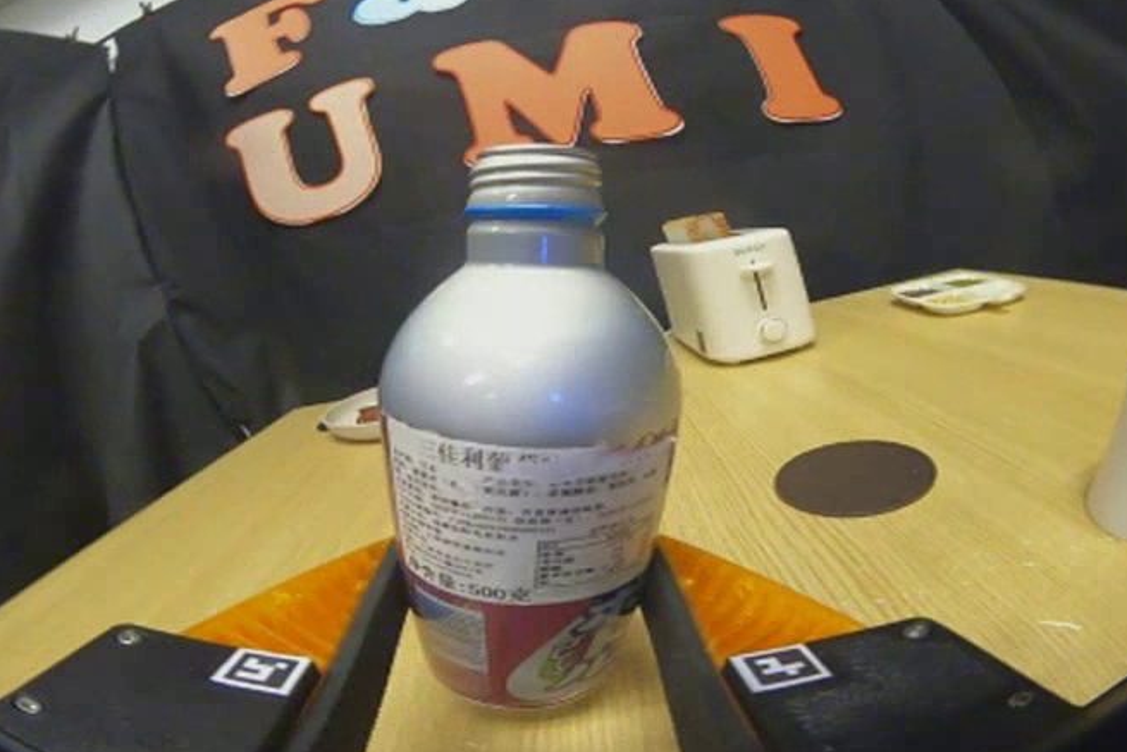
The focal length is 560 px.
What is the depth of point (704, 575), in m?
0.12
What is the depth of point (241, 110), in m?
0.92
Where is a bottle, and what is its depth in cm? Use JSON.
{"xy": [527, 381], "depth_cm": 9.6}
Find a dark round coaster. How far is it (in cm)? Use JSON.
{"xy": [847, 480], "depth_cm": 27.8}
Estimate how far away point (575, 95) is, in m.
0.84
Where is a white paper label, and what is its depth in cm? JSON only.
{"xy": [527, 523], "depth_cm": 10.1}
